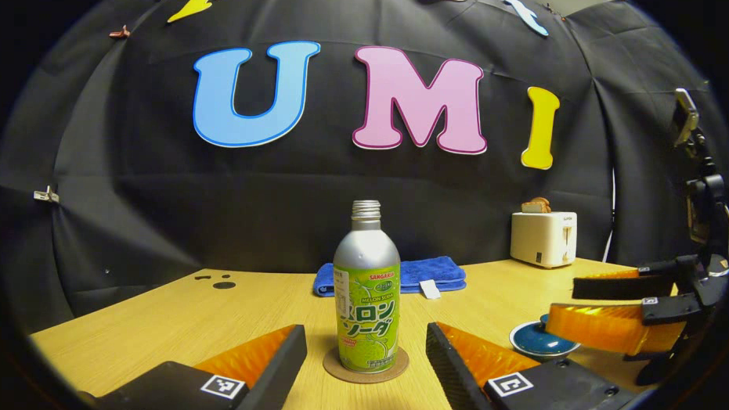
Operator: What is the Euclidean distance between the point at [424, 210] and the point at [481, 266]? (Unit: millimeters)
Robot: Looks like 272 mm.
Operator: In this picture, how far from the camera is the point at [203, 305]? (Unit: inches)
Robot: Approximately 14.4 in.
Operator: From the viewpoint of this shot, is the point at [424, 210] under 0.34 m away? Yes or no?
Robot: No
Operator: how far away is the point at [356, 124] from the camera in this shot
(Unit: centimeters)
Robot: It's about 54.9 cm away.
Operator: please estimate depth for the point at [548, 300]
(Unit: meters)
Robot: It's roughly 0.342 m from the lens.
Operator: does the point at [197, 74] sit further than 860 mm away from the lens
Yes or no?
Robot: No
